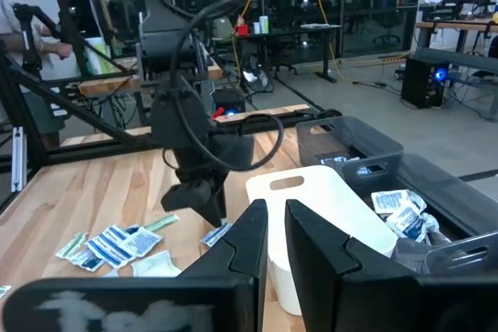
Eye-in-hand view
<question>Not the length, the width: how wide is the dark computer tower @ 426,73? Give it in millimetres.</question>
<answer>About 402 millimetres</answer>
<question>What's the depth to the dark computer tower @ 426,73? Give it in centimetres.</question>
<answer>About 293.0 centimetres</answer>
